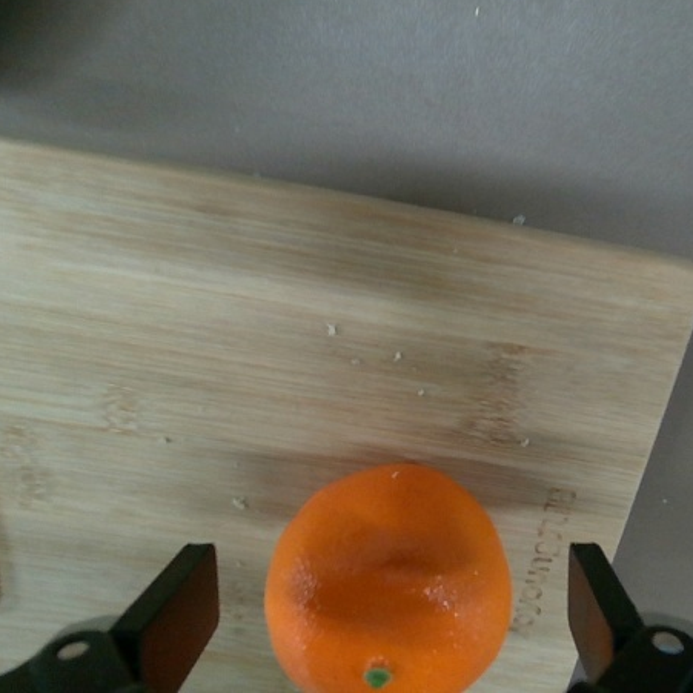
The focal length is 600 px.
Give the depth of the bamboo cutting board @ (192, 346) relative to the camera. The camera depth at the bamboo cutting board is 19.3 cm.
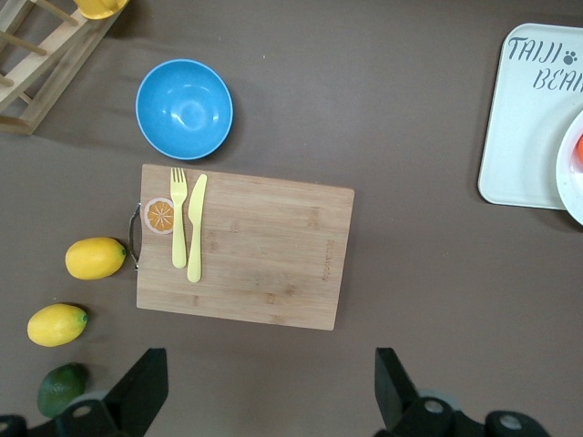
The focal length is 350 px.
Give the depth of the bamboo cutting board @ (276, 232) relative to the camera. The camera depth at the bamboo cutting board is 56.3 cm.
